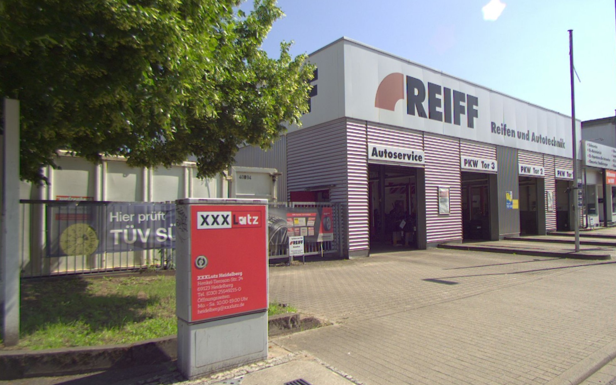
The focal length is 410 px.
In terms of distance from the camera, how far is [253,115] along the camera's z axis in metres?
5.67

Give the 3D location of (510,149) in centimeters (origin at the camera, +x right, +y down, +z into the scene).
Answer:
(965, -196, 1912)

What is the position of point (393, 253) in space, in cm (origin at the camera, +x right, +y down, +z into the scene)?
(289, 198, 1365)

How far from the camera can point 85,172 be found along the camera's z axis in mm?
9061

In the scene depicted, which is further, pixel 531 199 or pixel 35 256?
pixel 531 199

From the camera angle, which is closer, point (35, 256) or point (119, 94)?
point (119, 94)

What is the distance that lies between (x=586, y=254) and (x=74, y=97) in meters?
12.9

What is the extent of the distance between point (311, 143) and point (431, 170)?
15.6ft

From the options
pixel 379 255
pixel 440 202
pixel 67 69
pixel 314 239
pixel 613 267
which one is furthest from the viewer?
pixel 440 202

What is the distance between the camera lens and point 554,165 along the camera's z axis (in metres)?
22.1

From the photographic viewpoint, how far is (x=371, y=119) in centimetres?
1347

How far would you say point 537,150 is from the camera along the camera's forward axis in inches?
819

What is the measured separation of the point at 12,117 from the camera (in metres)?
4.46

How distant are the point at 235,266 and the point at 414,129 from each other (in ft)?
26.6

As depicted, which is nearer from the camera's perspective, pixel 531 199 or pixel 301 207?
pixel 301 207

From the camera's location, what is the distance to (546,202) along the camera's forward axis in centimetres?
2139

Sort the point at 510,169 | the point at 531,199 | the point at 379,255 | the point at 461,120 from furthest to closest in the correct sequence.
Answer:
the point at 531,199 > the point at 510,169 > the point at 461,120 > the point at 379,255

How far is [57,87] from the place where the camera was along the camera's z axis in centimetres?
374

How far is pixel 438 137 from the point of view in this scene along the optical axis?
51.7ft

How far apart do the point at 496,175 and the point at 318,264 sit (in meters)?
11.6

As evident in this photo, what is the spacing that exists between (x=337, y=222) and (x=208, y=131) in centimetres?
690

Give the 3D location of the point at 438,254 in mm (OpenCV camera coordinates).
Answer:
(4236, 1932, 12992)

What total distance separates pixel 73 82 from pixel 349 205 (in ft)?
31.6
